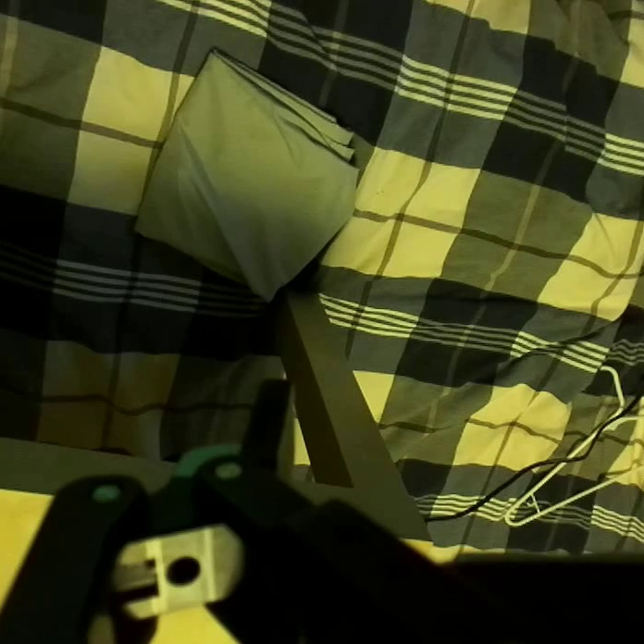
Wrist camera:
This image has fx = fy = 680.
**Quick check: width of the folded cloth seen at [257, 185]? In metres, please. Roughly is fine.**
About 0.20 metres.

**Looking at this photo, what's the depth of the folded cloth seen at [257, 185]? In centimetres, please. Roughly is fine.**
Looks like 71 centimetres.

